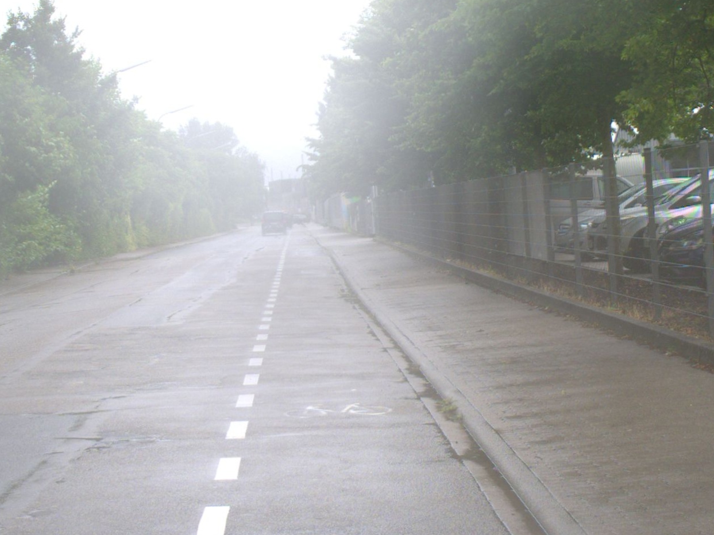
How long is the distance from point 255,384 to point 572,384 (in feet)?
10.3

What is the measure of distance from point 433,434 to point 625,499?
3465 mm

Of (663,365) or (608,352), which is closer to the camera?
(663,365)

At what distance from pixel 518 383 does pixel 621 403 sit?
204 cm

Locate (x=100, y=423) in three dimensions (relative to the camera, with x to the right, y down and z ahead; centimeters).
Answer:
(-181, 110, 1389)

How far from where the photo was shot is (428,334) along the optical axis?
21775 mm

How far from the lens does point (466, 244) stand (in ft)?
143

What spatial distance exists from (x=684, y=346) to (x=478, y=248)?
2359cm

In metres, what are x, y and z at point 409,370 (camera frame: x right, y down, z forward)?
(0.46, 0.90, 17.27)

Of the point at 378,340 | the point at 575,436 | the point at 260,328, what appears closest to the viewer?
the point at 575,436

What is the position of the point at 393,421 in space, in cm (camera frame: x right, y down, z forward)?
(24, 104, 1335)

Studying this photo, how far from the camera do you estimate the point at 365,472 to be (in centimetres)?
1116

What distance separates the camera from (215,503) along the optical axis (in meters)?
9.83

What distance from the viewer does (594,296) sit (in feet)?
76.0

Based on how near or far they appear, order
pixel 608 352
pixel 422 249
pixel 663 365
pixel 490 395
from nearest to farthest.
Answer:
pixel 490 395, pixel 663 365, pixel 608 352, pixel 422 249

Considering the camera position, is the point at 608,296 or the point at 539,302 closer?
the point at 608,296

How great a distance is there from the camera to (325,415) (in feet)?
45.4

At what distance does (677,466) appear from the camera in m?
10.2

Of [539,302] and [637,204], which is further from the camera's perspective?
[539,302]

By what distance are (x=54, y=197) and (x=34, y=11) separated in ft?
40.0

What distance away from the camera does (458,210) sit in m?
44.6

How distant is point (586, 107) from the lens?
2952 cm

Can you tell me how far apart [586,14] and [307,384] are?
4.76 m
